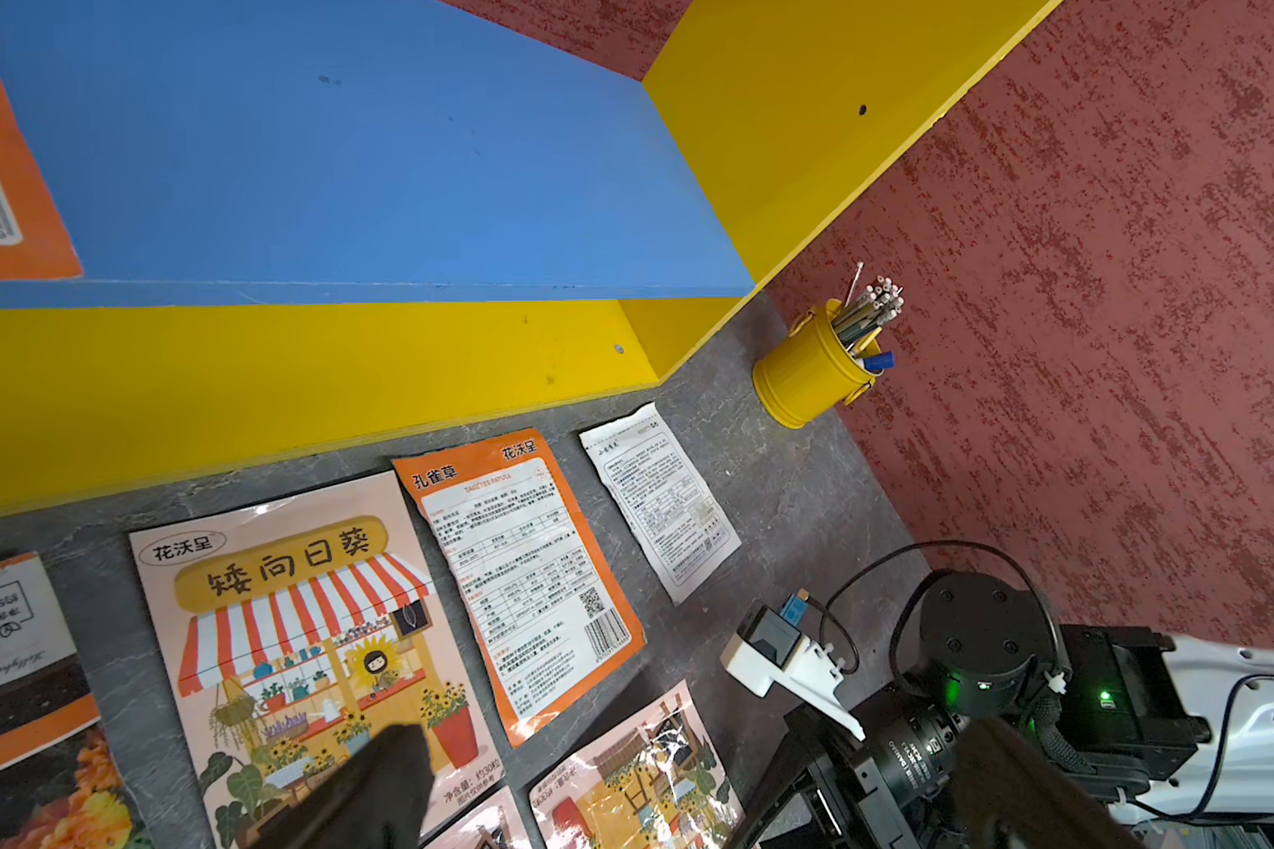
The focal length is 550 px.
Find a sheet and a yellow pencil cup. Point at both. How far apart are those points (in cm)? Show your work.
Sheet: at (682, 528), depth ≈ 46.1 cm
Yellow pencil cup: at (808, 374), depth ≈ 59.8 cm
Gap in the image plane ≈ 18.9 cm
Depth gap = 59.8 − 46.1 = 13.7 cm
Total distance = √(gap in the image plane² + depth gap²) = √(18.9² + 13.7²) = 23.3 cm
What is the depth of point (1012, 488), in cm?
70.2
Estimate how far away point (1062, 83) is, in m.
0.586
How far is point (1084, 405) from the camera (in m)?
0.637
